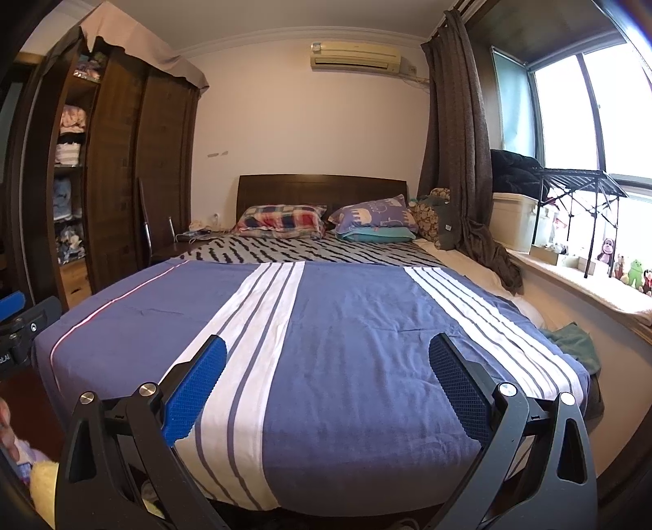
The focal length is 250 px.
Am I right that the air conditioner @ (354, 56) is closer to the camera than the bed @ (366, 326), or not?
no
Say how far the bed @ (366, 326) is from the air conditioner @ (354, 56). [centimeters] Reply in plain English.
Looks like 222.8 cm.
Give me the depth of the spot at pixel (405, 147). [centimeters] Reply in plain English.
It's about 199.1 cm away.
